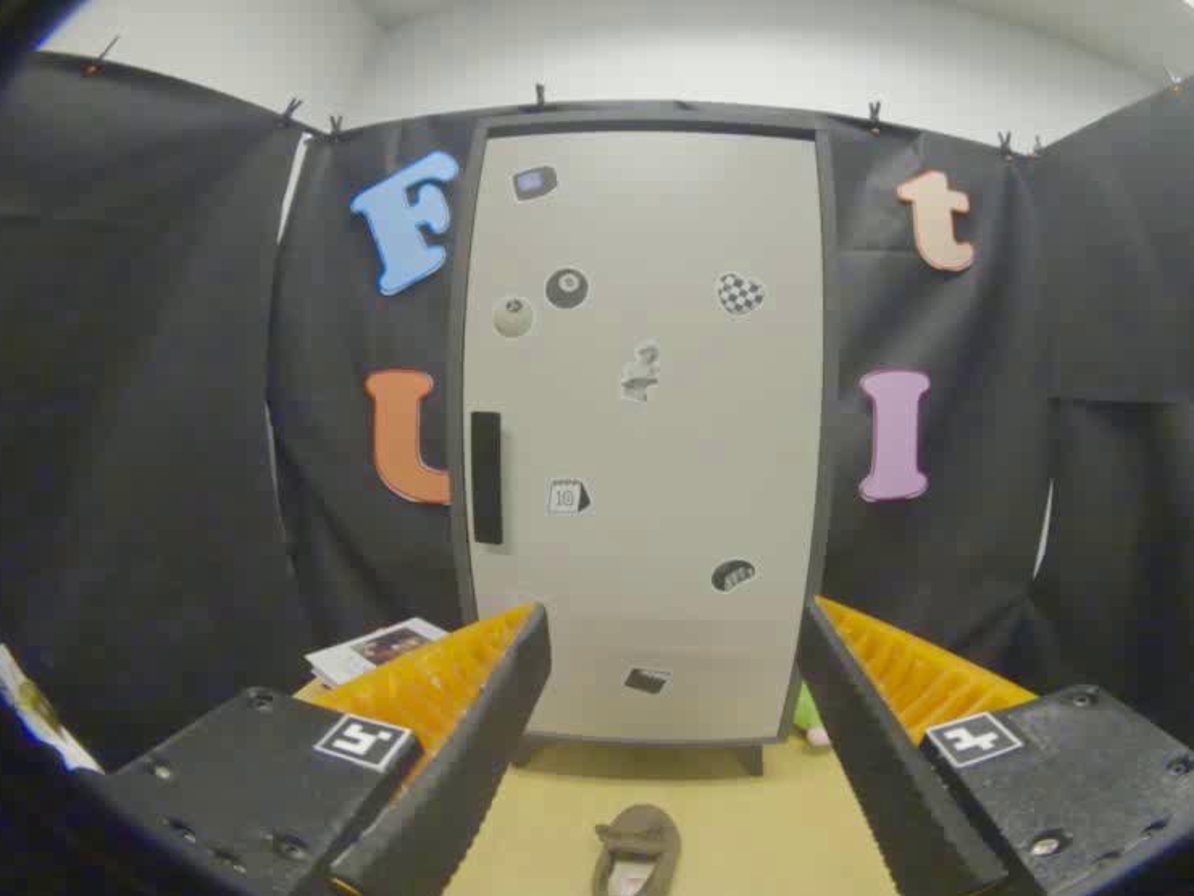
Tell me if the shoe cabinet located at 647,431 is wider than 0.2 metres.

Yes.

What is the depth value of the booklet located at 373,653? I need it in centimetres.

About 69.7 centimetres.

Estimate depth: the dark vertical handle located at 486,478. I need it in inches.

About 20.0 inches.

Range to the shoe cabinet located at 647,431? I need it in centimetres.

About 50.4 centimetres.

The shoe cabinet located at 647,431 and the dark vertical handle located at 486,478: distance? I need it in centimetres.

About 17.2 centimetres.

